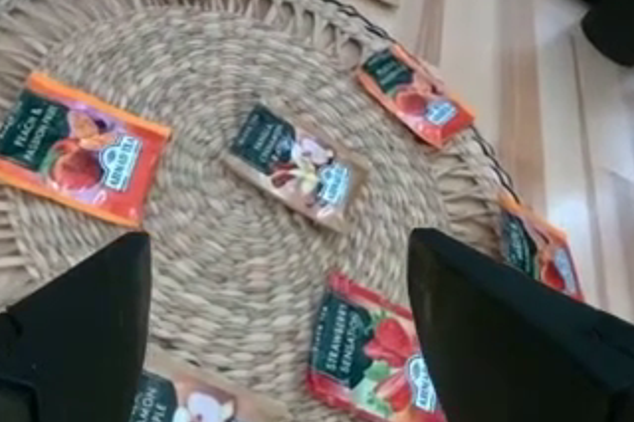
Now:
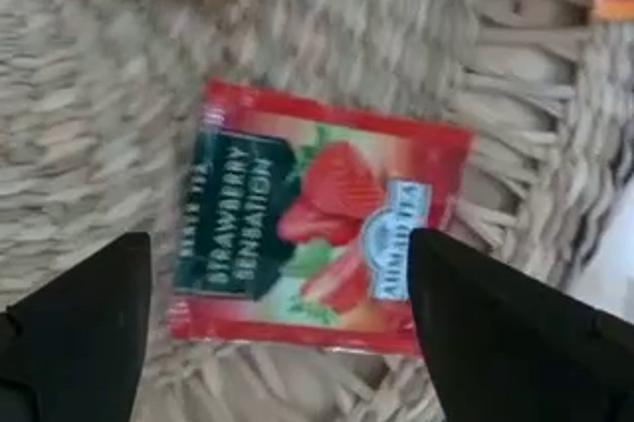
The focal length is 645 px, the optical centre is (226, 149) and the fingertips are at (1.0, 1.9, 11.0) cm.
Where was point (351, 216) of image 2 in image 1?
[400, 354]
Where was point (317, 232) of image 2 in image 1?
[383, 357]
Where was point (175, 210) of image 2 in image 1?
[309, 329]
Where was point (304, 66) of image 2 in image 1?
[371, 282]
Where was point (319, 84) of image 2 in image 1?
[380, 291]
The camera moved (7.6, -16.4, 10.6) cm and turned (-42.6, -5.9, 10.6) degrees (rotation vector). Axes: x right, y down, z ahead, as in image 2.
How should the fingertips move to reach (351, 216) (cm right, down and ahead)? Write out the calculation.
Same point in image 1: (400, 354)
Lens distortion: small
With the camera's turn undone = (400, 354) rotated by (42.6, 5.9, -10.6) degrees = (481, -200)
Parallax in y = -200 - 216 = -416 px
Pixels from centre = -200 - 149 = -349 px
Depth = (focal length × move down - pixels from centre × move ahead) / parallax = (645 × (-16.4) - (-349) × 10.6) / (-416) = (-10578 - (-3699.4)) / (-416) = -6878.6 / (-416) = 16.5 cm
Right of the camera = (x - centre x) × depth / focal length = (351 - 226) × 16.5 / 645 = 3.2 cm
Down from the camera = (y - centre y) × depth / focal length = (216 - 149) × 16.5 / 645 = 1.7 cm
Offset = (right, down, depth) - fingertips = (3.2, 1.7, 16.5) - (1.0, 1.9, 11.0) = (2.2, -0.2, 5.5) cm
If I closed now, would that point be between the fingertips? no
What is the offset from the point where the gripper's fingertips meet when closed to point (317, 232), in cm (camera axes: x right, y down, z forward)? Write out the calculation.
Same point in image 1: (383, 357)
Lens distortion: small
With the camera's turn undone = (383, 357) rotated by (42.6, 5.9, -10.6) degrees = (462, -192)
Parallax in y = -192 - 232 = -424 px
Pixels from centre = -192 - 149 = -341 px
Depth = (focal length × move down - pixels from centre × move ahead) / parallax = (645 × (-16.4) - (-341) × 10.6) / (-424) = (-10578 - (-3614.6)) / (-424) = -6963.4 / (-424) = 16.4 cm
Right of the camera = (x - centre x) × depth / focal length = (317 - 226) × 16.4 / 645 = 2.3 cm
Down from the camera = (y - centre y) × depth / focal length = (232 - 149) × 16.4 / 645 = 2.1 cm
Offset = (right, down, depth) - fingertips = (2.3, 2.1, 16.4) - (1.0, 1.9, 11.0) = (1.3, 0.2, 5.4) cm
If I closed now, would that point be between the fingertips? no
